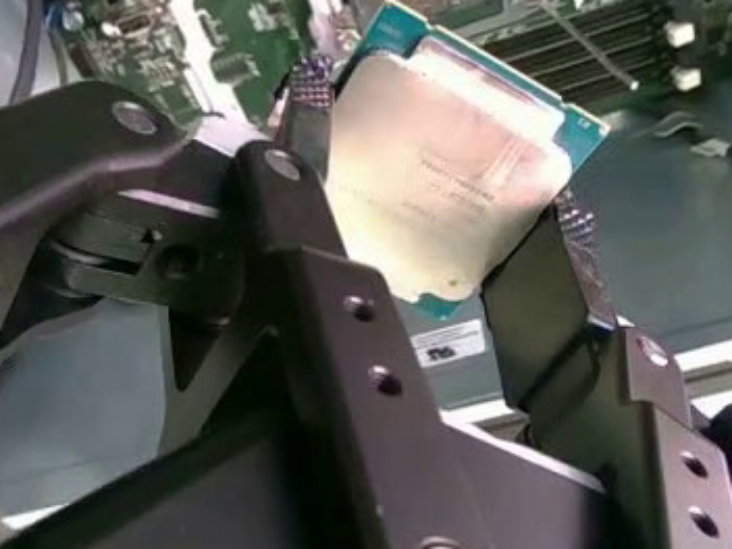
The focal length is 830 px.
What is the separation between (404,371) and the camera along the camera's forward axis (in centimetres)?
8.2

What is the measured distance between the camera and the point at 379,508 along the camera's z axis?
65mm

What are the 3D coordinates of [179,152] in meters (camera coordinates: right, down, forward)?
(-0.024, -0.016, 0.108)

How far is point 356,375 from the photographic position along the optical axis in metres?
0.078

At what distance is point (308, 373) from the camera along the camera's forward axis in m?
0.079

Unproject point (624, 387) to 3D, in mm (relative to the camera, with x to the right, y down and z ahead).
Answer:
(34, 15, 109)

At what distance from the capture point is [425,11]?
316mm

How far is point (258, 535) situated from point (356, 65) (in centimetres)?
9.1

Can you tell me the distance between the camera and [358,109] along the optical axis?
0.455 ft

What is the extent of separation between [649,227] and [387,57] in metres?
0.185

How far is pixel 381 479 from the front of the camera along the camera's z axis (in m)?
0.068

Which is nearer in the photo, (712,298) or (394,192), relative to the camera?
(394,192)

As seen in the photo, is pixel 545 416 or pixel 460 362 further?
pixel 460 362

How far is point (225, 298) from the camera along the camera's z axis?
0.111m

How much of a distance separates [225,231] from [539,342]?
0.058m

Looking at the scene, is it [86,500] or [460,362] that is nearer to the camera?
[86,500]

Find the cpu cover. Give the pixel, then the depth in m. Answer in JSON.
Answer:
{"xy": [196, 40], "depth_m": 0.271}

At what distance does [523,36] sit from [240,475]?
0.286m
